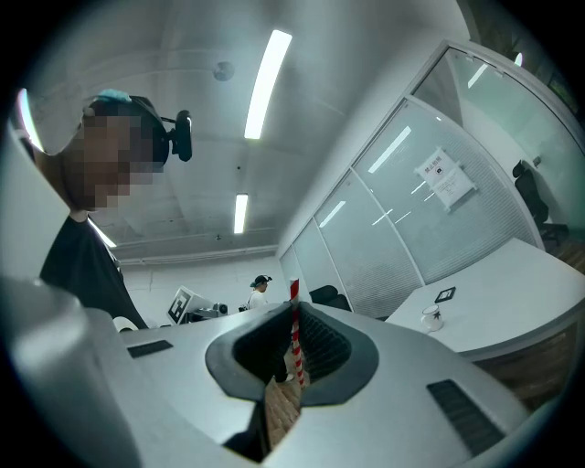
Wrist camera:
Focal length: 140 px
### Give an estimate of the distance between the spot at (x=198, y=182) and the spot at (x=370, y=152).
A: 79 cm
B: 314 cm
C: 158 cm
B

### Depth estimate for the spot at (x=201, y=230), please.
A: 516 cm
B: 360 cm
B

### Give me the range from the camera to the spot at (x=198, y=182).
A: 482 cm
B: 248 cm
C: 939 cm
B

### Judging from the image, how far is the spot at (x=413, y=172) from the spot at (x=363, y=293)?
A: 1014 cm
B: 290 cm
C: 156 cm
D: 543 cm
C

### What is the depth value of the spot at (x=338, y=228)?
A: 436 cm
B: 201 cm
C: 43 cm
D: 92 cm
B

